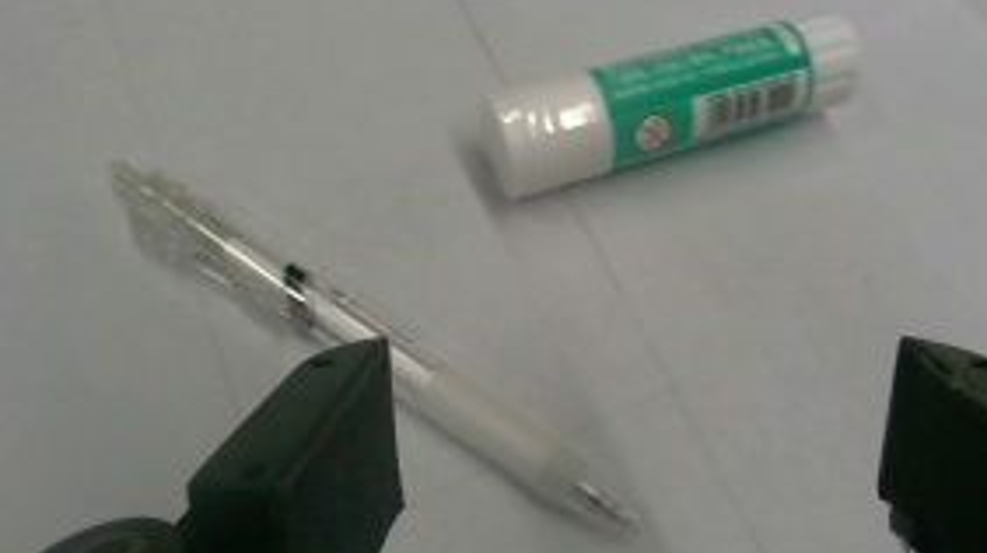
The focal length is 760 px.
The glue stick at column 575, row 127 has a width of 2.3cm.
